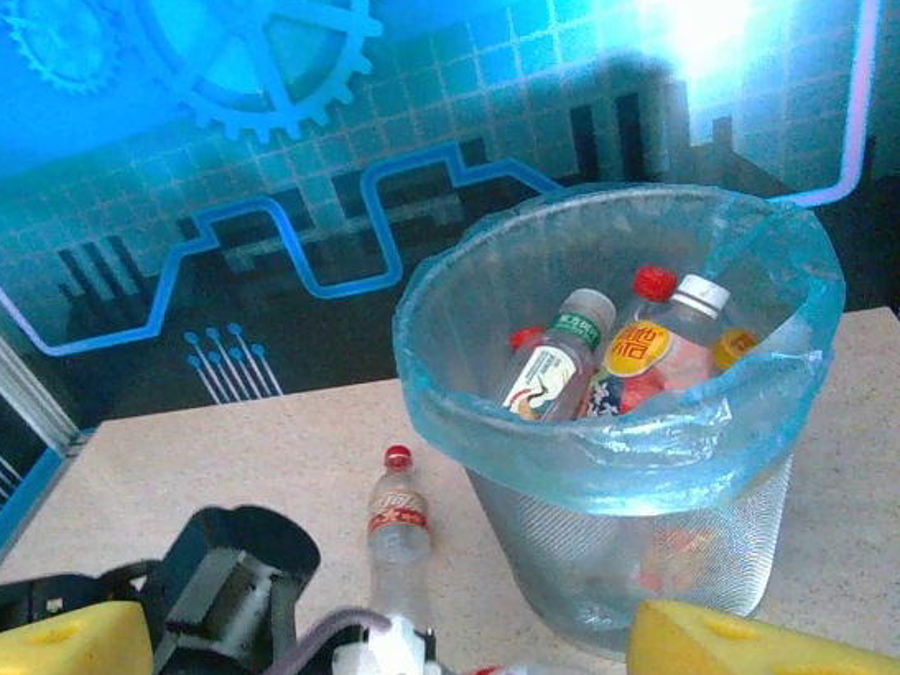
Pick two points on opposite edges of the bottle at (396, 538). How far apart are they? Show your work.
Real size ≈ 5.7 cm
Endpoints: (369, 539), (428, 537)
Size in pixels = √((428 - 369)² + (539 - 537)²) = 59 px
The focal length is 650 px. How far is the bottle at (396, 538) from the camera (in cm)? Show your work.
Depth = focal length × real size / size in pixels = 650 × 5.7 / 59 = 62.8 cm
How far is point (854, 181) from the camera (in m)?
0.620
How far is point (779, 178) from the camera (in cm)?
63.3
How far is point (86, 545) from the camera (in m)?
0.843
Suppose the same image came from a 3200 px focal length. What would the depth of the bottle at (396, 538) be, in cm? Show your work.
Depth = focal length × real size / size in pixels = 3200 × 5.7 / 59 = 309.2 cm
